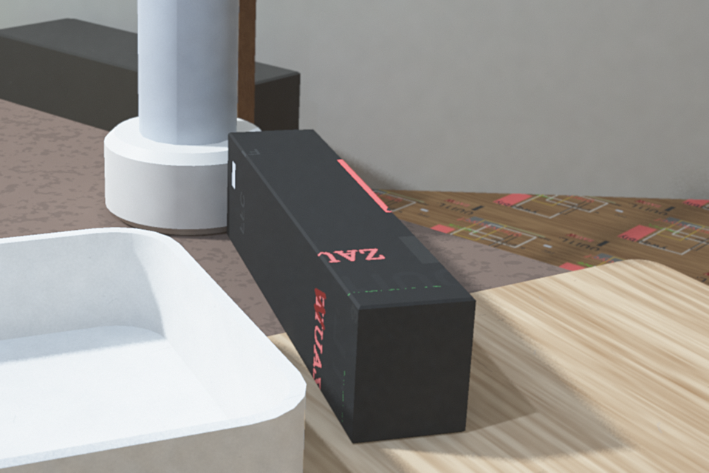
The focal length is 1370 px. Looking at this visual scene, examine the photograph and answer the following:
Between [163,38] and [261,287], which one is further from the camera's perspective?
[163,38]

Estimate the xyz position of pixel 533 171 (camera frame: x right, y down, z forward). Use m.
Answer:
(0.405, -0.148, 3.108)

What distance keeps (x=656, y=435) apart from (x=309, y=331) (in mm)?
113

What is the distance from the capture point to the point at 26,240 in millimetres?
446

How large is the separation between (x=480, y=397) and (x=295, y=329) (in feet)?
0.22

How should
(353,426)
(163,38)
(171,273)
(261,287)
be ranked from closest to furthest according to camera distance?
(353,426), (171,273), (261,287), (163,38)

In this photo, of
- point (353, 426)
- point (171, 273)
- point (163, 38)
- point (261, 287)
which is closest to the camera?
point (353, 426)

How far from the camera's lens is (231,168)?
1.792ft

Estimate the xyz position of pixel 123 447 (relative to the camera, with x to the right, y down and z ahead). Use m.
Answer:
(-0.054, 0.050, 0.323)

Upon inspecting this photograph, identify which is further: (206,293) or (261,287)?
(261,287)

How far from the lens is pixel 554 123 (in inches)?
120.86

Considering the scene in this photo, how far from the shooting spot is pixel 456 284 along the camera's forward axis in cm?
40.8

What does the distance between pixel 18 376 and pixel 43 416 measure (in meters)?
0.03

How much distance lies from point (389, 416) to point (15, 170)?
294 mm

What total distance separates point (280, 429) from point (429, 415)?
78 mm

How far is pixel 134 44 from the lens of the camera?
2741 millimetres

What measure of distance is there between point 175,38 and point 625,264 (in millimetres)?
202

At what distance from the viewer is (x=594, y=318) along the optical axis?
1.644 ft

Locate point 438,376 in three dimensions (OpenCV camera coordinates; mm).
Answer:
(25, 41, 405)

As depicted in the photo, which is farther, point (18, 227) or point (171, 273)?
point (18, 227)

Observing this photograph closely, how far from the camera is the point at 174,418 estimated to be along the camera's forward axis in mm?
408

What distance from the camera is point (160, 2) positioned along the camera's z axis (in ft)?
1.78

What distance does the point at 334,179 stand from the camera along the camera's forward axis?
49.7 centimetres
